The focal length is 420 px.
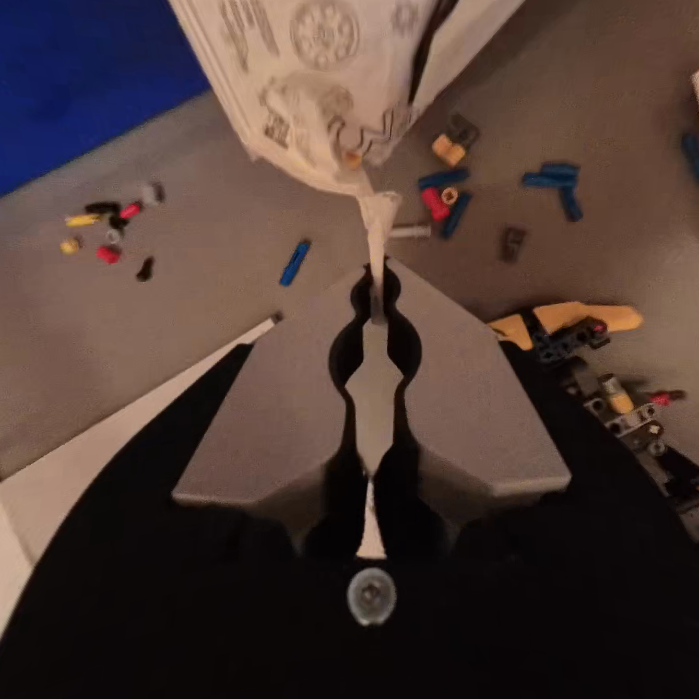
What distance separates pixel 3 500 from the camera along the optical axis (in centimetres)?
26.8

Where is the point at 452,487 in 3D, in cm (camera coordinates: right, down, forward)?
(1.7, 2.1, 6.9)

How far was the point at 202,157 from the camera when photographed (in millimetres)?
214

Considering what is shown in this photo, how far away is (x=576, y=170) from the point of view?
0.177 m

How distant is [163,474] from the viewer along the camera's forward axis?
0.239ft

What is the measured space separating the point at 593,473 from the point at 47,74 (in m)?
0.212

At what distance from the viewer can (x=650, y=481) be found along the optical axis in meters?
0.066

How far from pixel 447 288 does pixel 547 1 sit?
14.0 cm

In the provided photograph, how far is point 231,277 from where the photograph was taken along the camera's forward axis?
22.3 centimetres

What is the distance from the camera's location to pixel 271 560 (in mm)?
61

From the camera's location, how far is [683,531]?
0.060 m

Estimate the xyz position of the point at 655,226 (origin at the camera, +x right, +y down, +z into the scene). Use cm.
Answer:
(14.4, -5.8, 17.9)

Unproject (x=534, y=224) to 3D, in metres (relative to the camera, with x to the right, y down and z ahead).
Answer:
(0.090, -0.061, 0.189)

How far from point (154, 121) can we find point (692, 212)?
0.268 m

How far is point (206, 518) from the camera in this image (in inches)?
2.63
